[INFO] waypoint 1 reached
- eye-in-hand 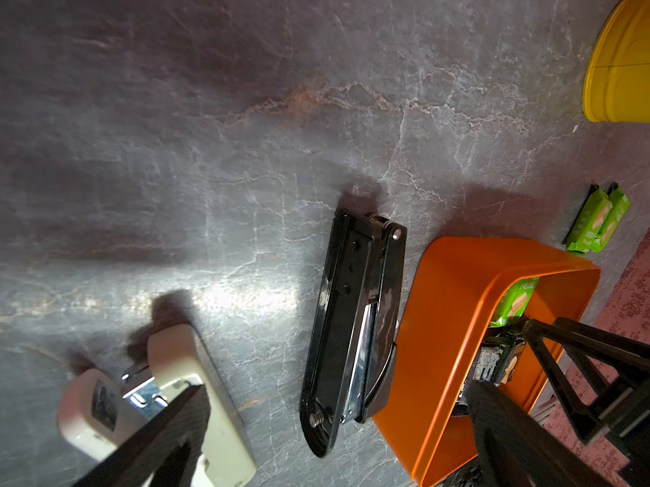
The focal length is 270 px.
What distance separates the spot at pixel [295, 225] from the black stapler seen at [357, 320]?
0.061 m

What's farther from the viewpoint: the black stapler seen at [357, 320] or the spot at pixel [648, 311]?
the spot at pixel [648, 311]

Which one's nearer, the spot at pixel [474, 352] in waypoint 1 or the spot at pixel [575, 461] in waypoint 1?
the spot at pixel [575, 461] in waypoint 1

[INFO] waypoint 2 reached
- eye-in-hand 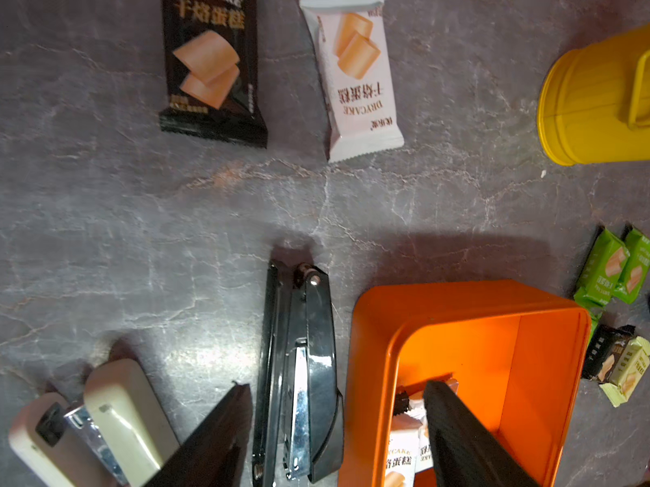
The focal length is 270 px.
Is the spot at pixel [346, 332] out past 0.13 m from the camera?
yes

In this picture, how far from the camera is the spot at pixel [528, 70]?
0.217 m

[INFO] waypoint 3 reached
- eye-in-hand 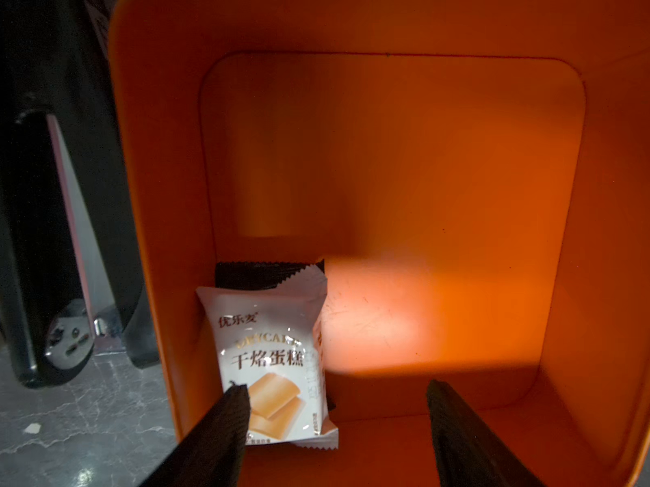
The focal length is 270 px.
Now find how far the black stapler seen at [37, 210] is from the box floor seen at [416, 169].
0.157 m

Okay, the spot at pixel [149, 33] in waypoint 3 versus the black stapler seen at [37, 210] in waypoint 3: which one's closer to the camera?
the spot at pixel [149, 33] in waypoint 3

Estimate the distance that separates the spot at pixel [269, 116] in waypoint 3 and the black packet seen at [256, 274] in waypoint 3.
0.069 m

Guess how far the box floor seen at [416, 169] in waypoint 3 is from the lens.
0.132 m

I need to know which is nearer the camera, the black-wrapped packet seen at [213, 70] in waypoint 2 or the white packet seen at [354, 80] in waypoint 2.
the black-wrapped packet

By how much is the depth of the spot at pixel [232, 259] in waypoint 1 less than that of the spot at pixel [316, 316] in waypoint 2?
0.032 m

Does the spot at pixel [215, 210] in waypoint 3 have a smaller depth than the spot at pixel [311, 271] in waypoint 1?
yes

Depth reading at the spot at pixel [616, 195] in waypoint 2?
0.283 m

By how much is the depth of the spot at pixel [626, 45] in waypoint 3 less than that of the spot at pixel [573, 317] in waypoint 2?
0.121 m

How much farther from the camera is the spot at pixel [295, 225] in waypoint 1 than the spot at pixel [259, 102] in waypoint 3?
0.023 m

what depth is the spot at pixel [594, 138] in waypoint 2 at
0.197 m

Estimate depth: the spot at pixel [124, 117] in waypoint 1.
0.101 m

